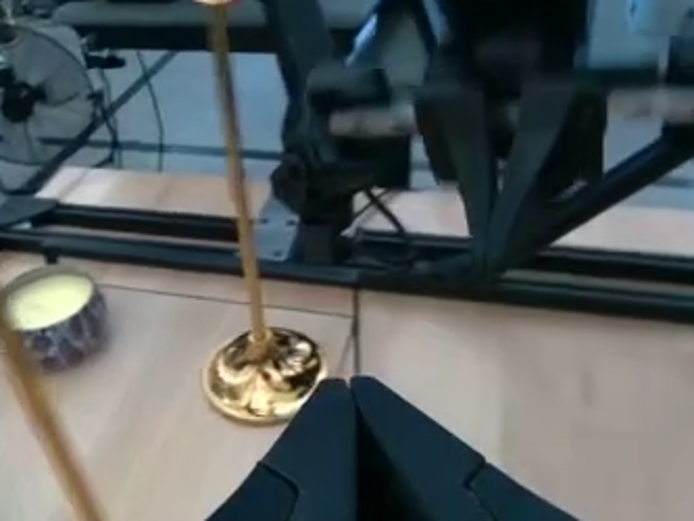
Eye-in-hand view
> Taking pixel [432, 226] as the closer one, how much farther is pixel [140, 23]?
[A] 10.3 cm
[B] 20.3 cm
B
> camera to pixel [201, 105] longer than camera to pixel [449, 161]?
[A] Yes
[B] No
A
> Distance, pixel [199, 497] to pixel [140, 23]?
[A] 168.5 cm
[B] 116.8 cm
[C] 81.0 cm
C
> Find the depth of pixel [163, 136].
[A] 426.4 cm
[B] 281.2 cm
B
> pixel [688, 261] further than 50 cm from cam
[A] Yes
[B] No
A
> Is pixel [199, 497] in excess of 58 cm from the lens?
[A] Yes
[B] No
B
